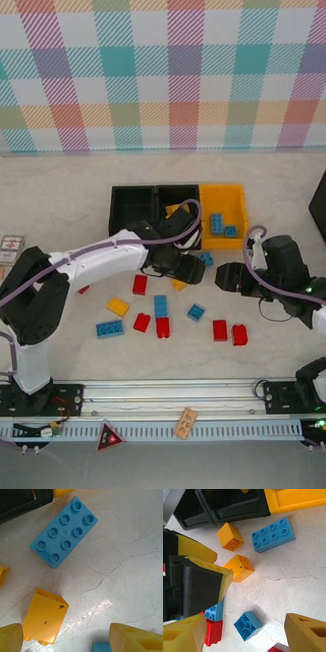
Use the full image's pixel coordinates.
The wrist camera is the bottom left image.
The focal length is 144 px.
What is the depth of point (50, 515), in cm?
14.6
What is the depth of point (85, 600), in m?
0.163
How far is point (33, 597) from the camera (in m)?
0.121
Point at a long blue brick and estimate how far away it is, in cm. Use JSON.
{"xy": [64, 532], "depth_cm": 13.1}
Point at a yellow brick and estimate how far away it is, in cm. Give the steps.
Location: (45, 616)
Endpoints: (26, 612), (61, 625)
Size in pixels = sqrt((61 - 26)^2 + (625 - 612)^2) = 37 px
Physical size: about 3.2 cm
Distance = focal length * physical size / size in pixels = 144 * 3.2 / 37 = 12.5 cm
